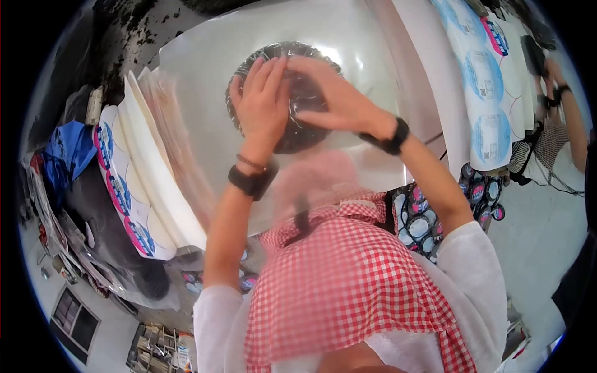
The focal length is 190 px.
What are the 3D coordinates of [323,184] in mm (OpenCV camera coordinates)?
(36, -11, 445)

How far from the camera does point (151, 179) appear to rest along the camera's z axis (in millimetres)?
354

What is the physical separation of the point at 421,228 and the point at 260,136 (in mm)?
1372

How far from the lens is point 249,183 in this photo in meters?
0.277

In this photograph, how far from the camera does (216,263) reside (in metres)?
0.257

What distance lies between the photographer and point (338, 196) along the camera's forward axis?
407 millimetres

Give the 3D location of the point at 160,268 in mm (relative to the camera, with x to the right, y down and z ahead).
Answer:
(-569, 307, 530)

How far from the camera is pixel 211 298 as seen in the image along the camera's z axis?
8.18 inches

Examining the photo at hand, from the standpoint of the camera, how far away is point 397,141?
245 millimetres

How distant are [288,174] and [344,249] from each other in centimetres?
32.9

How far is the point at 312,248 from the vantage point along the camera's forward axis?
0.743ft

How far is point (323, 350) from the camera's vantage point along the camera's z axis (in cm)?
13.5

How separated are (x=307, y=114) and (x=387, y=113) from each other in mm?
118

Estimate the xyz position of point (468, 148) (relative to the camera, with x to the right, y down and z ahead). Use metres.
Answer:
(0.446, -0.114, 0.380)

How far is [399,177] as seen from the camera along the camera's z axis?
0.434m

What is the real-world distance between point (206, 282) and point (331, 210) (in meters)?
0.258
